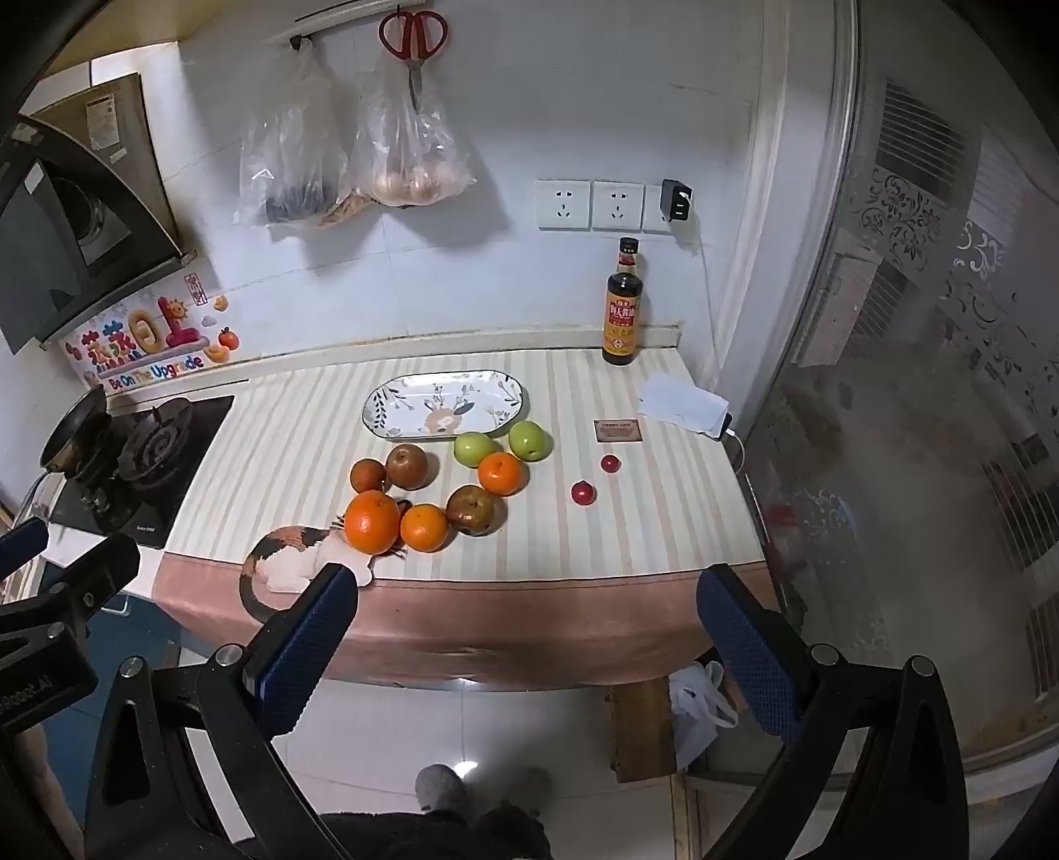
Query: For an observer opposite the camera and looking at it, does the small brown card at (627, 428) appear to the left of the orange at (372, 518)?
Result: yes
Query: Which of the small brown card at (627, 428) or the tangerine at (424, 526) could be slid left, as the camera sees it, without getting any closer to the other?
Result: the tangerine
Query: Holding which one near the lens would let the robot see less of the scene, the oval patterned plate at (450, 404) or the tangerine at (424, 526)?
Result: the oval patterned plate
